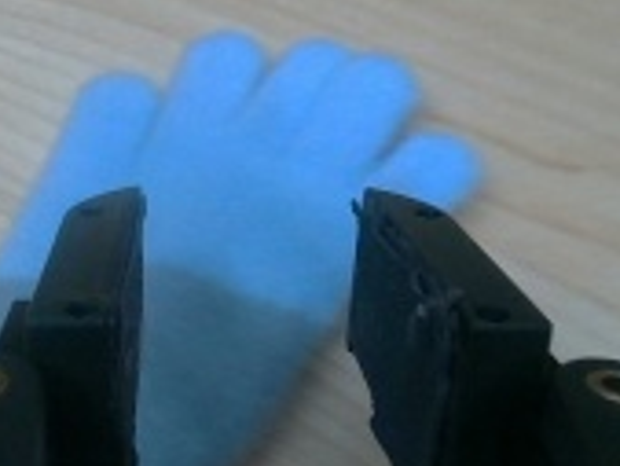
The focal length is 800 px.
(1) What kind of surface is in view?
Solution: A light wood-grain surface
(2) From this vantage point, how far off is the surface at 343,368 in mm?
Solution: The surface at 343,368 lies at roughly 163 millimeters from the camera.
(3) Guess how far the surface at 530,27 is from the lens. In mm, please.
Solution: From where the picture was taken, the surface at 530,27 is about 209 millimeters away.
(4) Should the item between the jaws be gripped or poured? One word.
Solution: Gripped
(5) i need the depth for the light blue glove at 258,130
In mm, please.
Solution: From where the picture was taken, the light blue glove at 258,130 is about 177 millimeters away.
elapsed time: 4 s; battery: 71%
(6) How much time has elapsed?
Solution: 4 seconds
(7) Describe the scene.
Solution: A bright blue glove lies flat on a pale wood-grain surface, with its fingers pointing away from the camera. Two dark gripper jaws reach in from the bottom of the view, and a shadow falls across the lower part of the glove.
